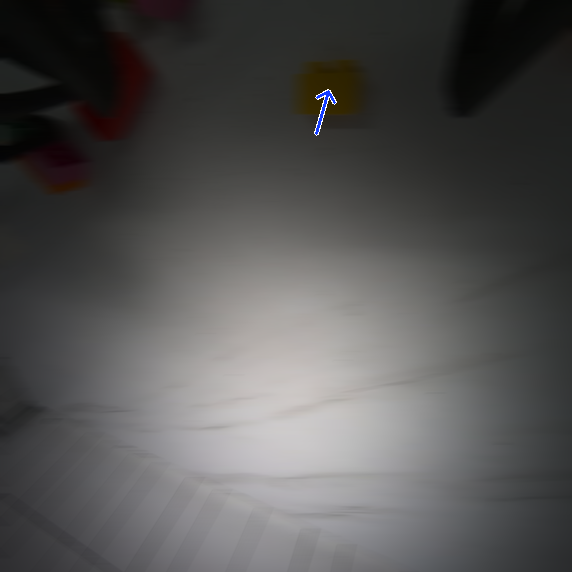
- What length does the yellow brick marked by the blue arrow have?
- around 3.4cm
